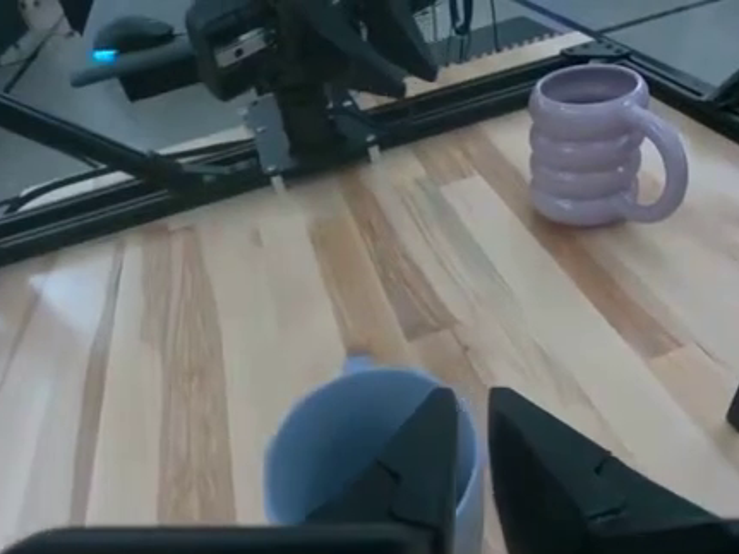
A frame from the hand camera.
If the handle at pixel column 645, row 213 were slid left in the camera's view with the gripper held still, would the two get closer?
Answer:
yes
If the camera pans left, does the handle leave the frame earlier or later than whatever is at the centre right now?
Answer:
earlier
